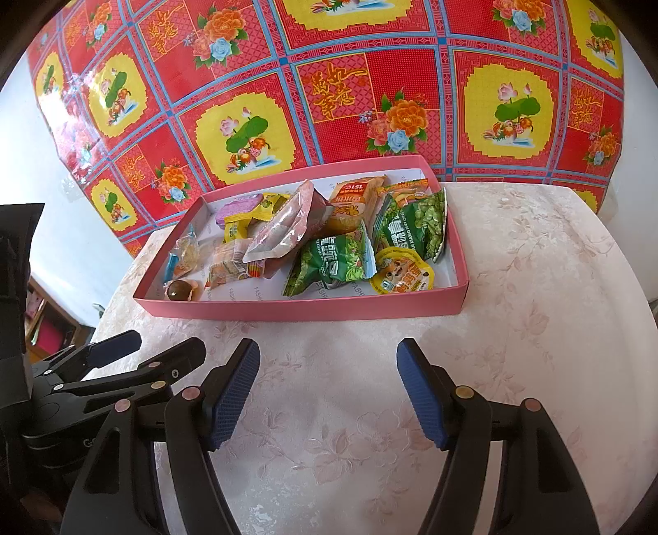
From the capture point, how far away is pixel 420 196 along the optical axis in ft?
0.63

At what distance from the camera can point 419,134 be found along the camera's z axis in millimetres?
217

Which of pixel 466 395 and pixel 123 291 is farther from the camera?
pixel 123 291

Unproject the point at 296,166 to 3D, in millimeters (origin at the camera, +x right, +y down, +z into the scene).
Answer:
(-37, -123, 264)

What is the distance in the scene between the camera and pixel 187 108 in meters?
0.20

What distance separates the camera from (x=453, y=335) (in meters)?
0.14

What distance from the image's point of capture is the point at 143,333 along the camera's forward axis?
0.20 m

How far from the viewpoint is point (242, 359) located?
9.6cm

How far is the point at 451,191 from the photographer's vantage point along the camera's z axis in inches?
9.12

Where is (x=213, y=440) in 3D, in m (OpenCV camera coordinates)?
(-0.035, 0.049, 0.058)

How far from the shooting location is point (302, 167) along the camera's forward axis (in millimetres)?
264

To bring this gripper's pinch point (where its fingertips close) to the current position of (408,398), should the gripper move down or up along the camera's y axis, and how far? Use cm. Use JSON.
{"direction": "down", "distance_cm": 3.1}

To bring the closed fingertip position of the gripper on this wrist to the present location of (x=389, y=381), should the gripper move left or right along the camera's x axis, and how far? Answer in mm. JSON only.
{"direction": "right", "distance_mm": 33}

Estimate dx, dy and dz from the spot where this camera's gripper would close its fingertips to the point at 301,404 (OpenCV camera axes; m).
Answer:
(-0.018, 0.039, 0.005)

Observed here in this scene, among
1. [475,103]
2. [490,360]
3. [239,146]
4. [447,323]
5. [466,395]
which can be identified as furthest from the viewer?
[239,146]

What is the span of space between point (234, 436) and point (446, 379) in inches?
5.06

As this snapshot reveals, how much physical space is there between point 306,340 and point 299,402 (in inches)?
1.66

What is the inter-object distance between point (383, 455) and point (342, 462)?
2.2 cm

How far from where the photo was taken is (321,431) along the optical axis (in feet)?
0.40

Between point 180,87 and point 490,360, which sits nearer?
point 490,360

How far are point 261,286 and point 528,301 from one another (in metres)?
0.20

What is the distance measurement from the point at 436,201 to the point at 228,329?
185 millimetres

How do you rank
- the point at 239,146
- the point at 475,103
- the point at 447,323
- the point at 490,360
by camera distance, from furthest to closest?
the point at 239,146 → the point at 475,103 → the point at 447,323 → the point at 490,360

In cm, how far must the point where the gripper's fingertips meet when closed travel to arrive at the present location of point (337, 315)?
3.3

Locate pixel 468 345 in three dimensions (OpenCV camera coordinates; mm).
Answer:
(84, 42, 132)

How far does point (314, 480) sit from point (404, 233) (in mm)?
163

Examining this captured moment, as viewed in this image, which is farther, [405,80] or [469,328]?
[405,80]
